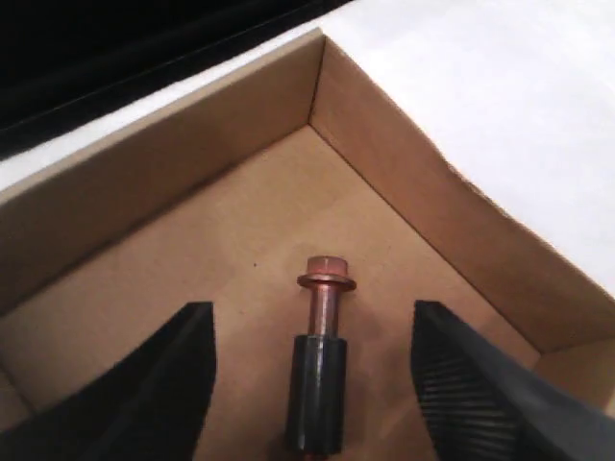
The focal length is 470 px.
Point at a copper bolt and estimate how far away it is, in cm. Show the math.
Position in the image: (328, 279)
Opposite edges: (321, 257), (337, 329)
Apparent size = √((337 - 321)² + (329 - 257)²) = 74 px
Real size ≈ 2.5 cm
Depth = focal length · real size / apparent size = 470 · 2.5 / 74 = 15.9 cm
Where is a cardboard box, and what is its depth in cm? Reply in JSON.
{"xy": [289, 162], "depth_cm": 19.3}
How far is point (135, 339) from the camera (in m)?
0.16
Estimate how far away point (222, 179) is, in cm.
18.6
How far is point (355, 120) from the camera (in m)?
0.18
